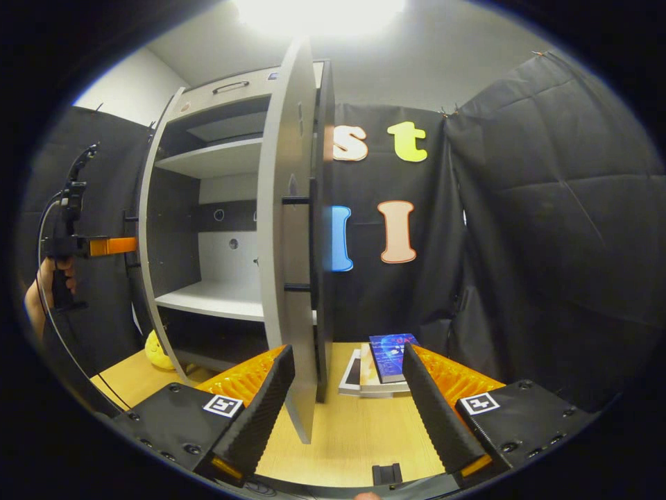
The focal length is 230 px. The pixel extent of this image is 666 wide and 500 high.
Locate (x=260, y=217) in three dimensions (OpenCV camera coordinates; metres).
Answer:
(-0.061, -0.031, 0.179)

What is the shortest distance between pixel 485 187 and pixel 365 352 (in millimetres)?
826

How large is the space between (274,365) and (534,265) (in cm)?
72.8

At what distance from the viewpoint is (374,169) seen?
95.9 centimetres

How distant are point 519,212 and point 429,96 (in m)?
0.957

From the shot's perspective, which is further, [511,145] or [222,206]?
[222,206]

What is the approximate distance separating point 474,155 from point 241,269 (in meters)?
1.053

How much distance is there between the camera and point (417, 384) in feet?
0.323

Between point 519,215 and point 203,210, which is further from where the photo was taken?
point 203,210

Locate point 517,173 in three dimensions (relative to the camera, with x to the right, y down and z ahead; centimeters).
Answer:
(57.1, -27.8, 47.7)

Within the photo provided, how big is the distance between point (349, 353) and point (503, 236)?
0.765 m

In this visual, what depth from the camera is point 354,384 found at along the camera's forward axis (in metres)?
0.550

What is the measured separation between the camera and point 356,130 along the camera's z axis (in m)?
0.948

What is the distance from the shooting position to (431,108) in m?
0.918

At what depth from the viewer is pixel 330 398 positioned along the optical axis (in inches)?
20.42

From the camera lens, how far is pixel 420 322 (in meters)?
0.967

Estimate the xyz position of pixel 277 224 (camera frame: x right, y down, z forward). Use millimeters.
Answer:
(-50, -26, 195)

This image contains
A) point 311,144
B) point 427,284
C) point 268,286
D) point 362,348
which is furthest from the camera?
point 427,284

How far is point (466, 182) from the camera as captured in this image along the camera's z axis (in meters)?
0.803

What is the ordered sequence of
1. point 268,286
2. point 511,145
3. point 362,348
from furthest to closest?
point 362,348
point 511,145
point 268,286

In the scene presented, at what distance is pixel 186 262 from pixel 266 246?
717 mm

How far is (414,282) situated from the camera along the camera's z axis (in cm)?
97.2

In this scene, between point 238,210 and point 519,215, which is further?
point 238,210
